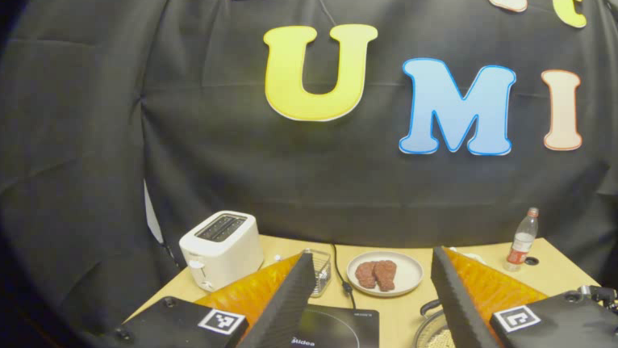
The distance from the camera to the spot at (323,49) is 63.9 centimetres.
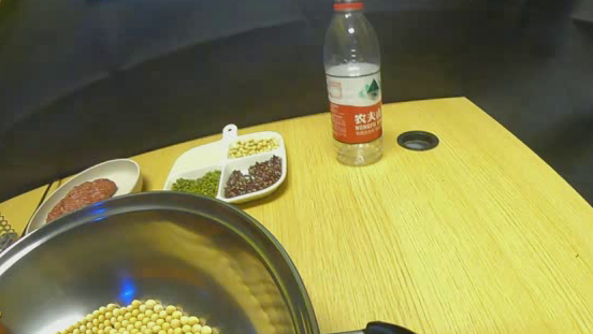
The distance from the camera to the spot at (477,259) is 24.1 centimetres.
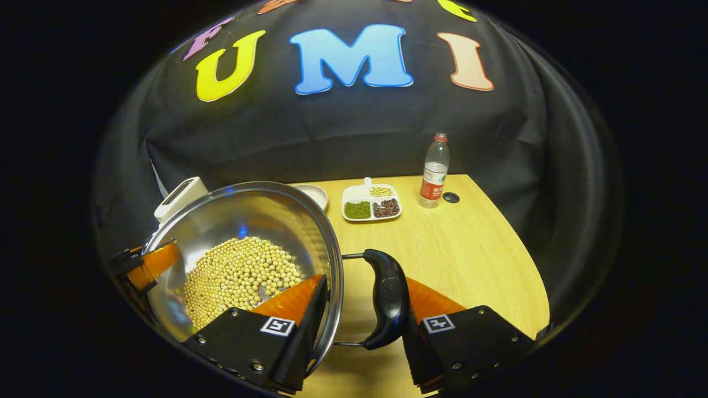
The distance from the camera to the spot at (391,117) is 47.5 centimetres.
